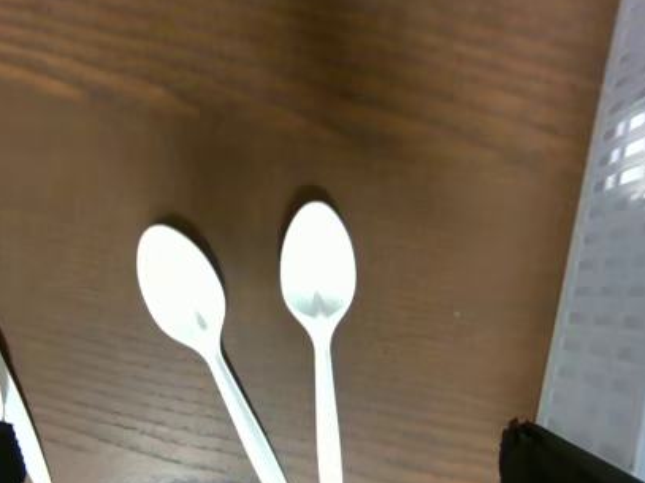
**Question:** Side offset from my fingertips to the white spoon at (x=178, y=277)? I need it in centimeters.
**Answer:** 3.7 cm left

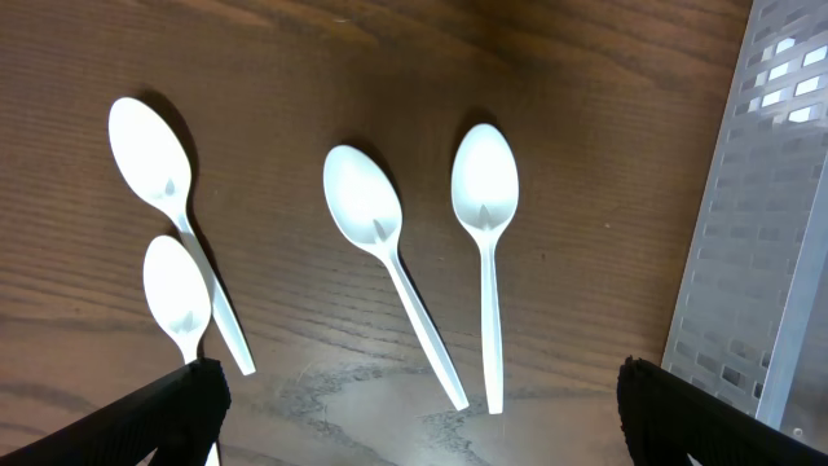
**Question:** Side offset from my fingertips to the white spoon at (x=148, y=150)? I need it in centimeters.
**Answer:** 14.9 cm left

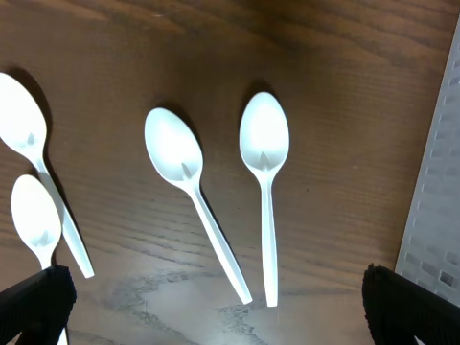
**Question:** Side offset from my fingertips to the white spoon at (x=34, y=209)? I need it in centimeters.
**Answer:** 13.7 cm left

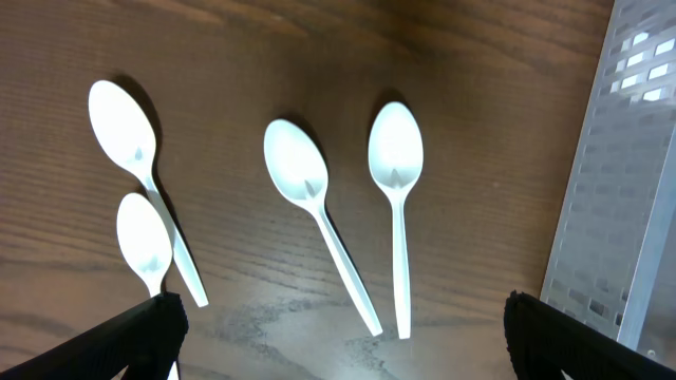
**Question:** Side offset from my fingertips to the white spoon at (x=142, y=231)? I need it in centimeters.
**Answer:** 13.7 cm left

